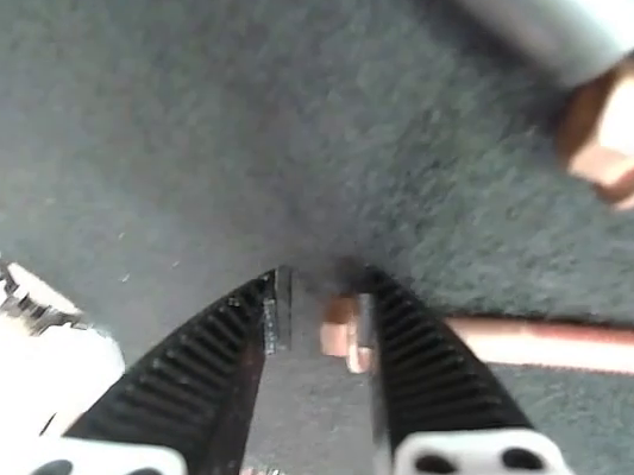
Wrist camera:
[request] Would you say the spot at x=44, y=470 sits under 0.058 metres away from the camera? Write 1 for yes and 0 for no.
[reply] 0
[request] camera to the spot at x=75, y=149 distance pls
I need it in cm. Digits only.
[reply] 15.0
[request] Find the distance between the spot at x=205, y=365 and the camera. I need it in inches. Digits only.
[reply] 4.0
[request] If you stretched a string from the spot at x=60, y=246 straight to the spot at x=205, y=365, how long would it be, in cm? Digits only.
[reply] 12.2
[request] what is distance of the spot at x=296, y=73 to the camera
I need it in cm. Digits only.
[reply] 9.8
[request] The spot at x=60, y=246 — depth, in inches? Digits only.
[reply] 7.8
